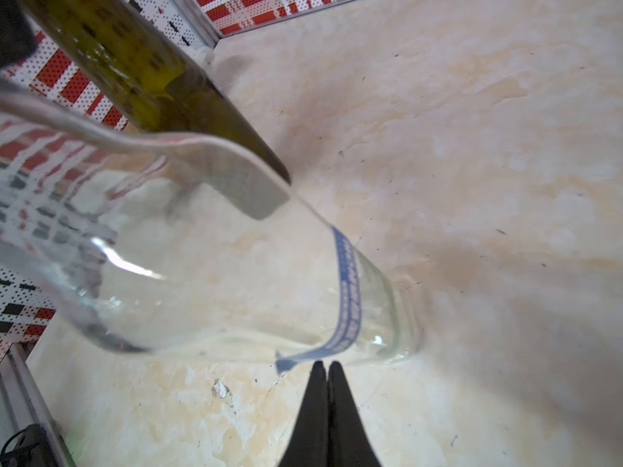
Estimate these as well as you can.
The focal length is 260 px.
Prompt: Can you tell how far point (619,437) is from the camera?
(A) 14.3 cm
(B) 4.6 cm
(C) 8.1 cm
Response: A

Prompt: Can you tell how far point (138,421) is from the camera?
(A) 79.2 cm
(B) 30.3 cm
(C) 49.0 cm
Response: B

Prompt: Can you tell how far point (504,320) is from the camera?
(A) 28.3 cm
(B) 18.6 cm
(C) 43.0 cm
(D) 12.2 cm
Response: B

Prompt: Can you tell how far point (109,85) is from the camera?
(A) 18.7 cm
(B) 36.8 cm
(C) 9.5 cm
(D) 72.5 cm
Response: A

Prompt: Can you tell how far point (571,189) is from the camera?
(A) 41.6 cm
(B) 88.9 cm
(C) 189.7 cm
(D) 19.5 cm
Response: D

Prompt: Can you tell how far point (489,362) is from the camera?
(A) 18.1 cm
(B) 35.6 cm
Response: A

